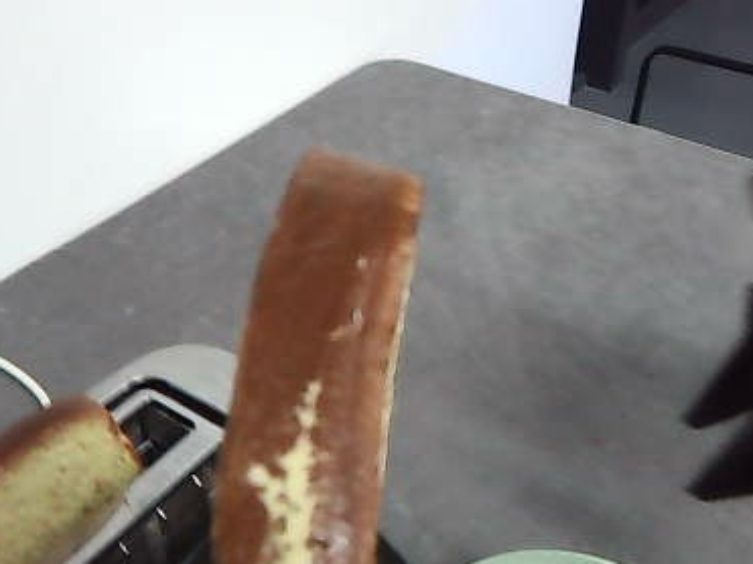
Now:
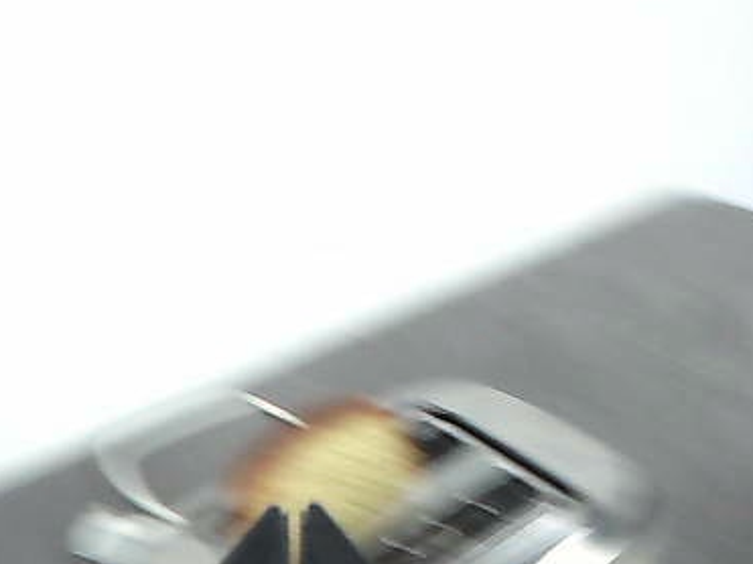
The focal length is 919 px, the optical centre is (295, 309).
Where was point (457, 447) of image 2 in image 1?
[179, 420]
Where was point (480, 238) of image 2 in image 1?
[183, 124]
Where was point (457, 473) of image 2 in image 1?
[182, 452]
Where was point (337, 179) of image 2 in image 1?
[17, 83]
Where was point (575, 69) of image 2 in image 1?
out of view
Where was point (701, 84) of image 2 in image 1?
out of view
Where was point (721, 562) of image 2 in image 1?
[435, 444]
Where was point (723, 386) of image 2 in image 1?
[425, 261]
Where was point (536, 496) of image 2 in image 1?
hidden
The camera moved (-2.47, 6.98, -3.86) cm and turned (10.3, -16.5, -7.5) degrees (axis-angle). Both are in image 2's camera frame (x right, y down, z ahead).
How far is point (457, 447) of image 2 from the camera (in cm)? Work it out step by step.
In image 1: (179, 420)
Lens distortion: small
With the camera's turn undone = (179, 420) rotated by (-10.3, 16.5, 7.5) degrees = (421, 595)
Disparity in y = 595 − 447 = 148 px
Pixels from centre = 595 − 309 = 286 px
Depth = (focal length × move down − pixels from centre × move ahead) ÷ disparity = (919 × 6.98 − 286 × (-3.86)) ÷ 148 = (6414.62 − (-1103.96)) ÷ 148 = 7518.58 ÷ 148 = 50.8 cm
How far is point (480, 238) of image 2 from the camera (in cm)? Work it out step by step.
In image 1: (183, 124)
Lens distortion: small
With the camera's turn undone = (183, 124) rotated by (-10.3, 16.5, 7.5) degrees = (463, 296)
Disparity in y = 296 − 238 = 58 px
Pixels from centre = 296 − 309 = -13 px
Depth = (focal length × move down − pixels from centre × move ahead) ÷ disparity = (919 × 6.98 − (-13) × (-3.86)) ÷ 58 = (6414.62 − 50.18) ÷ 58 = 6364.44 ÷ 58 = 109.7 cm
